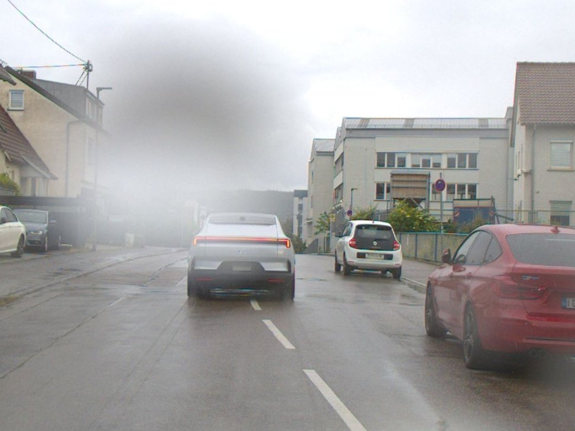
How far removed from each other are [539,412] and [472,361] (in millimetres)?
2235

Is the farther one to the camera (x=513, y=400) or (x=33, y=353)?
(x=33, y=353)

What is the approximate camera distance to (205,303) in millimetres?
16146

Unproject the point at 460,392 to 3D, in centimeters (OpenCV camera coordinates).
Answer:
(154, 152, 868)

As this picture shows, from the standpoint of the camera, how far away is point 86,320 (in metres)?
13.4

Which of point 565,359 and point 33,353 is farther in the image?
point 33,353

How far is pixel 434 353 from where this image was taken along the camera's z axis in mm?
10810

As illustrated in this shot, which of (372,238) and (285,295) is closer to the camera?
(285,295)

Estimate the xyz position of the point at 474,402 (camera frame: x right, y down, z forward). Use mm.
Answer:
(1541, 1477, 7983)

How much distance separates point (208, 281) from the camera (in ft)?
53.9

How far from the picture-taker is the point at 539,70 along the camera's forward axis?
57235mm

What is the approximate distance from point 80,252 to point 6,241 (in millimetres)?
7975

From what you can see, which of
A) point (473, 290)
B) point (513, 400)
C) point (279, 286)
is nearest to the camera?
point (513, 400)

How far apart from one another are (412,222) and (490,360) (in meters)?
36.1

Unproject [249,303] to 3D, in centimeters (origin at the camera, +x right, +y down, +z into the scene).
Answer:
(-64, 142, 1619)

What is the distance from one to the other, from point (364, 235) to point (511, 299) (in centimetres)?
1814

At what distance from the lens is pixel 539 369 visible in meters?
9.56

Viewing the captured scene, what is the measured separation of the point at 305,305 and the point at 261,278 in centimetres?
92

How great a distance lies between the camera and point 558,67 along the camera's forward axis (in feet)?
188

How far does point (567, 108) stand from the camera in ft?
174

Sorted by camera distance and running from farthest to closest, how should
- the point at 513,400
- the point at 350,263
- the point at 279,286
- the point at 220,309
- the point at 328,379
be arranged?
the point at 350,263
the point at 279,286
the point at 220,309
the point at 328,379
the point at 513,400

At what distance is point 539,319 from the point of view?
9.15m

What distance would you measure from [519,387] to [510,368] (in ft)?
2.13
